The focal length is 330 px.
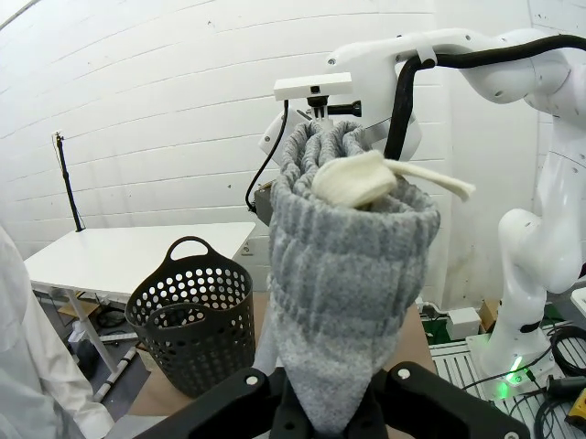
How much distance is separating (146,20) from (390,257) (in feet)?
6.755

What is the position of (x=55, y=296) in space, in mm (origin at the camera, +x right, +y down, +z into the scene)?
(-2105, 651, 2372)

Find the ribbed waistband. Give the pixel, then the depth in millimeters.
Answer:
[352, 238], 75 millimeters

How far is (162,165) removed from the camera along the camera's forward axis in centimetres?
181.1

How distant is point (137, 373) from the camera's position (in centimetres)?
180.0

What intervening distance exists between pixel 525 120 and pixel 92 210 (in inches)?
106.66

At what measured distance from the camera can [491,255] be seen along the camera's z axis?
65.96 inches

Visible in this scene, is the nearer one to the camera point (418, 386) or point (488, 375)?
point (418, 386)

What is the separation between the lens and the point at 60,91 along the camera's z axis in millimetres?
1687

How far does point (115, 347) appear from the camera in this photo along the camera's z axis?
6.561 feet

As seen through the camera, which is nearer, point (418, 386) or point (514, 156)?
point (418, 386)

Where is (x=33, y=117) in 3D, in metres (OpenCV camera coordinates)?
(-1.849, -0.761, 1.765)

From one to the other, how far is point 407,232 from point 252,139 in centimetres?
172.5

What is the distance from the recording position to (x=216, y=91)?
1.662m

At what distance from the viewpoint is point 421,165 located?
1.654m

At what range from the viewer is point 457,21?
1358 millimetres

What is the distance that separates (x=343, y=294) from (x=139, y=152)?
199.7cm
